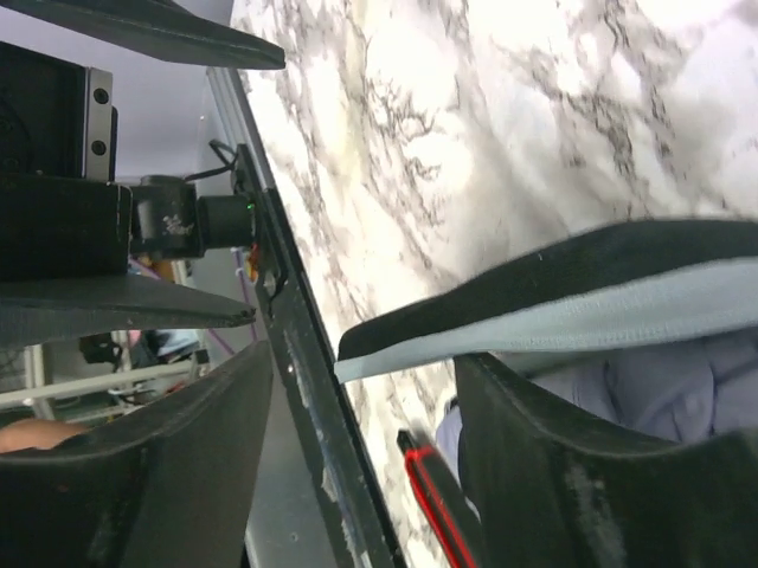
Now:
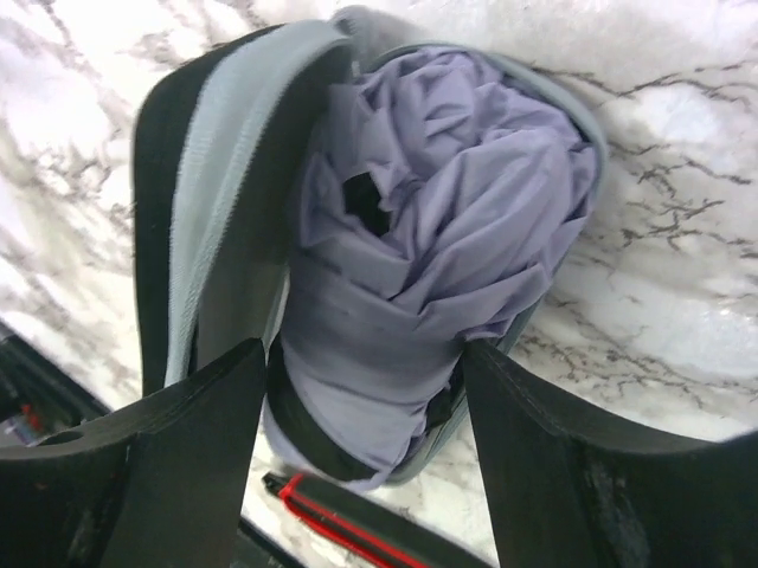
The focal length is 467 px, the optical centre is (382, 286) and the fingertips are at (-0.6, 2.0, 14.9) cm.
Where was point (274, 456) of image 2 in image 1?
[418, 417]
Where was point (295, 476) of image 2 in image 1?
[426, 448]
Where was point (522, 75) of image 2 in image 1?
out of view
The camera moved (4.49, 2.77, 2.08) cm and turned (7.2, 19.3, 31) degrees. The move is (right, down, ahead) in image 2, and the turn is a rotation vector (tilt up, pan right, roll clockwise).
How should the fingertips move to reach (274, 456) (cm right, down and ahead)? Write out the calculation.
Match in image 1: (418, 417)
Lens distortion: small
Corrected for the turn = (418, 417) rotated by (-7.2, -19.3, -31) degrees = (347, 485)
Disparity in x = 347 - 274 = 73 px
Pixels from centre = 347 - 382 = -35 px
Depth = (focal length × move right - pixels from centre × move ahead) / disparity = (467 × 4.49 - (-35) × 2.08) / 73 = (2096.83 - (-72.8)) / 73 = 2169.63 / 73 = 29.7 cm
Right of the camera = (x - centre x) × depth / focal length = (274 - 382) × 29.7 / 467 = -6.9 cm
Down from the camera = (y - centre y) × depth / focal length = (456 - 286) × 29.7 / 467 = 10.8 cm
Offset = (right, down, depth) - fingertips = (-6.9, 10.8, 29.7) - (-0.6, 2.0, 14.9) = (-6.3, 8.8, 14.8) cm
Between the fingers? no
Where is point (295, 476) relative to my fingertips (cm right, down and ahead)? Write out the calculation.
Match in image 1: (426, 448)
Lens distortion: small
Corrected for the turn = (426, 448) rotated by (-7.2, -19.3, -31) degrees = (371, 507)
Disparity in x = 371 - 295 = 76 px
Pixels from centre = 371 - 382 = -11 px
Depth = (focal length × move right - pixels from centre × move ahead) / disparity = (467 × 4.49 - (-11) × 2.08) / 76 = (2096.83 - (-22.88)) / 76 = 2119.71 / 76 = 27.9 cm
Right of the camera = (x - centre x) × depth / focal length = (295 - 382) × 27.9 / 467 = -5.2 cm
Down from the camera = (y - centre y) × depth / focal length = (476 - 286) × 27.9 / 467 = 11.4 cm
Offset = (right, down, depth) - fingertips = (-5.2, 11.4, 27.9) - (-0.6, 2.0, 14.9) = (-4.6, 9.4, 13.0) cm
Between the fingers? no
